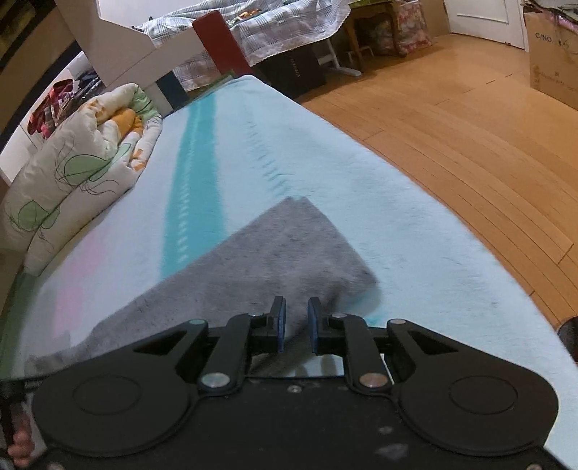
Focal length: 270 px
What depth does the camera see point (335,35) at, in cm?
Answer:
139.4 centimetres
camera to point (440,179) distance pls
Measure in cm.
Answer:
74.8 centimetres
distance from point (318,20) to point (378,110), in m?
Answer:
0.665 metres
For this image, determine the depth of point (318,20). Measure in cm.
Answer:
112.8 centimetres
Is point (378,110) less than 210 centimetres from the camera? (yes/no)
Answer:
yes
